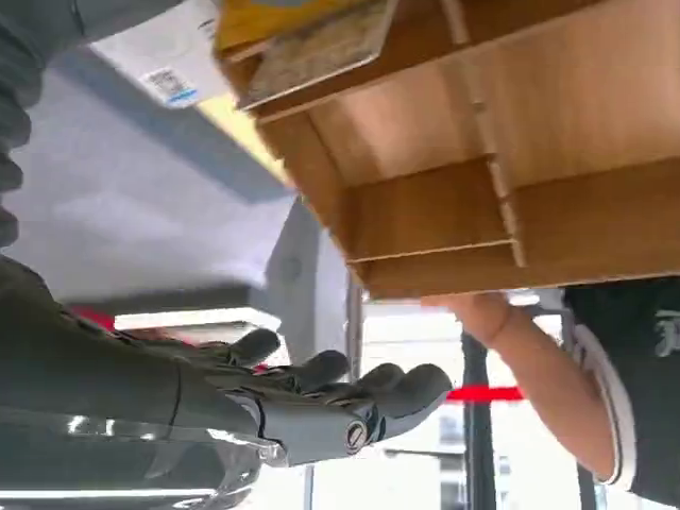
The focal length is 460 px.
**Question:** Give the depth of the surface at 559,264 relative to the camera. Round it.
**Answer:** 25 cm.

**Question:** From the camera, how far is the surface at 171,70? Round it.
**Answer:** 27 cm.

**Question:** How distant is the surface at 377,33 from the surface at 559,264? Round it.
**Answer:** 16 cm.

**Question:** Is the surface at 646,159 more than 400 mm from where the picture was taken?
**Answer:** No.

